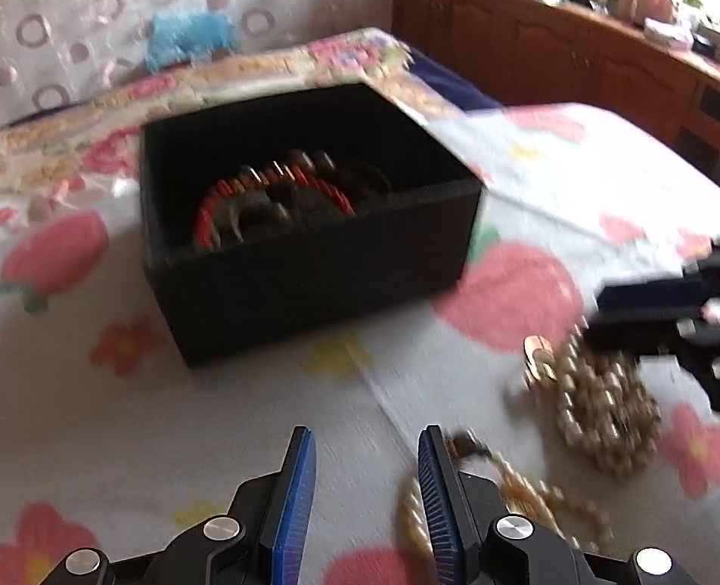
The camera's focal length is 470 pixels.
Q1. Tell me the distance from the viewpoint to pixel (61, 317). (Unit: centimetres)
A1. Roughly 19.4 centimetres from the viewpoint.

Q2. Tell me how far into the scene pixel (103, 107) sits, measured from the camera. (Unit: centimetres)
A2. I'd say 104.9 centimetres.

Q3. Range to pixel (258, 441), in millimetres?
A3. It's about 155 millimetres away.

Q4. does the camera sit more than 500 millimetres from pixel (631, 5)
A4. yes

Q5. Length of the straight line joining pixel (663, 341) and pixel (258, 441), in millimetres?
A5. Best guess: 159 millimetres.

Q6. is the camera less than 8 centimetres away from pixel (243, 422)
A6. no

